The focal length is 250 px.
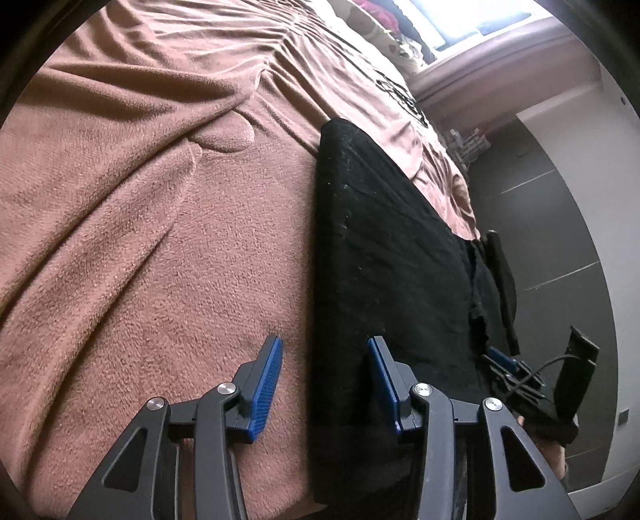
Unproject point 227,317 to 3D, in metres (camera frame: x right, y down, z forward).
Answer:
(-0.043, 0.020, 0.105)

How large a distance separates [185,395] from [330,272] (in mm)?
95

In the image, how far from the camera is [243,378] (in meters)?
0.083

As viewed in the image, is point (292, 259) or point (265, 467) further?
point (292, 259)

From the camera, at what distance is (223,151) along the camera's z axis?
132 mm

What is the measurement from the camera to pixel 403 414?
6.7 cm

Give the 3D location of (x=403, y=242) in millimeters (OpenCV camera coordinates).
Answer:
(65, -26, 186)

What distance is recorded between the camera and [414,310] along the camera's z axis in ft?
0.539

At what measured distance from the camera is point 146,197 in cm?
9.0

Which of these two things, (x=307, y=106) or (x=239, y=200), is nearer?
(x=239, y=200)

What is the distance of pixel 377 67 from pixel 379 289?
2.805 ft

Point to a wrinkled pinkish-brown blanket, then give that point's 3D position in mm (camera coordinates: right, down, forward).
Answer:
(159, 223), at (-74, -23, 93)

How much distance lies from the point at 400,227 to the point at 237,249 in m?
0.131

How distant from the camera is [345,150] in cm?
17.9

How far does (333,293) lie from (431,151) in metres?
0.556

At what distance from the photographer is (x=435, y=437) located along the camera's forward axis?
0.052 meters

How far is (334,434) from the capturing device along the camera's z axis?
98 mm

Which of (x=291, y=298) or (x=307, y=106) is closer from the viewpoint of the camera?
(x=291, y=298)
